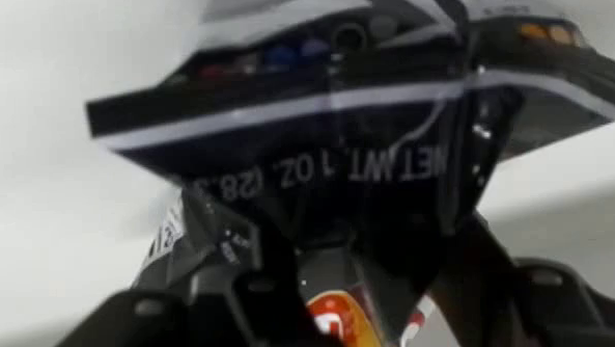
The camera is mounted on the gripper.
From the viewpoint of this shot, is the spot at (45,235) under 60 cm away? Yes.
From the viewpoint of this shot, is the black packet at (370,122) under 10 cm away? No.
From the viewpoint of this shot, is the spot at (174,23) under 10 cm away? No.
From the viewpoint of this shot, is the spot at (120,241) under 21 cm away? No.
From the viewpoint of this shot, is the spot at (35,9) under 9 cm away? No.
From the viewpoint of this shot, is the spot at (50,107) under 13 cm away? No.
